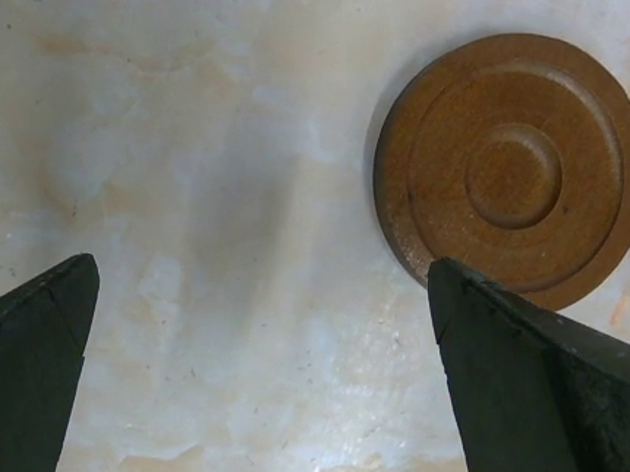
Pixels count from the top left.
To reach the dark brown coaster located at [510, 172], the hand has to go right.
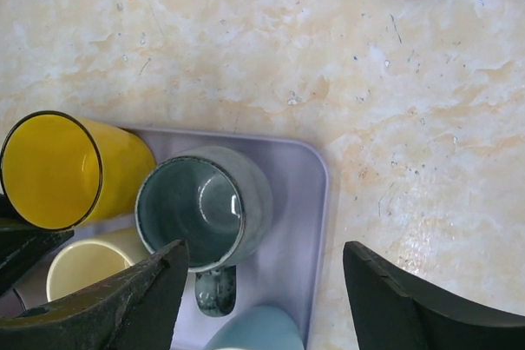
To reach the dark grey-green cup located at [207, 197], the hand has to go left.
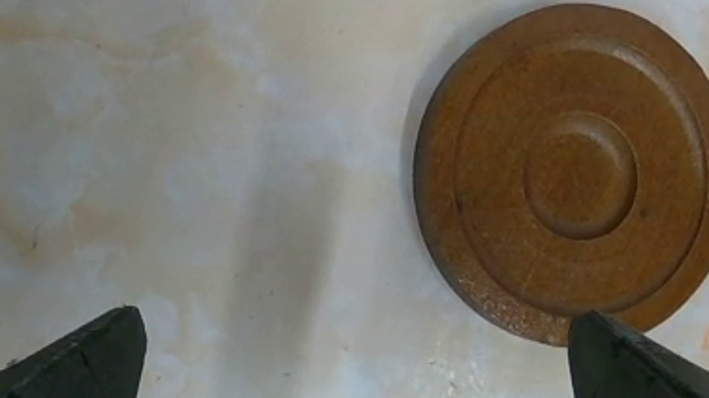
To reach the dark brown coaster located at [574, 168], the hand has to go right.
